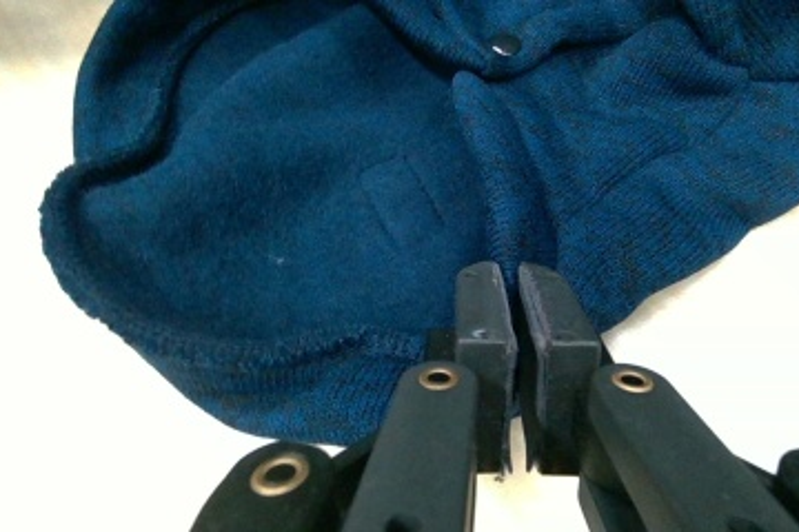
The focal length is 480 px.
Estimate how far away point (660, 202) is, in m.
0.144
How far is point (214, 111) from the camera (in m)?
0.169
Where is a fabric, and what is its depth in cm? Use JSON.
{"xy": [329, 154], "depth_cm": 16.9}
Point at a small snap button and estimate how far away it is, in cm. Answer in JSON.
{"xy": [507, 43], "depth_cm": 18.3}
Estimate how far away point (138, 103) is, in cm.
18.0
